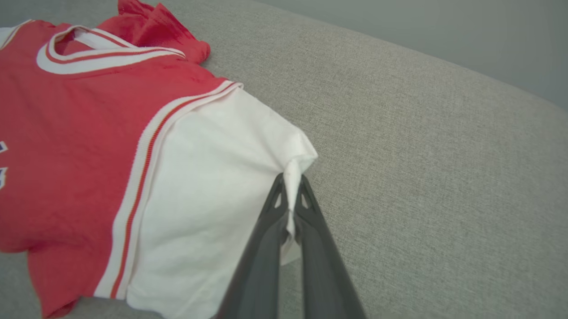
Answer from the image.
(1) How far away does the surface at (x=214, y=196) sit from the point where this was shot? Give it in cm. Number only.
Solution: 12.3
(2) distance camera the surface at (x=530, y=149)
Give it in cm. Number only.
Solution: 20.8
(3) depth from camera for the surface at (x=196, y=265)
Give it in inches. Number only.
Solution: 4.8
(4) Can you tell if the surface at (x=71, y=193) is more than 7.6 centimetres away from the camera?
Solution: Yes.
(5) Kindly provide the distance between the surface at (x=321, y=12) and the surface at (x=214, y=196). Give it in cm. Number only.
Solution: 46.9
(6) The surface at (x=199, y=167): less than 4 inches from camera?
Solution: No.
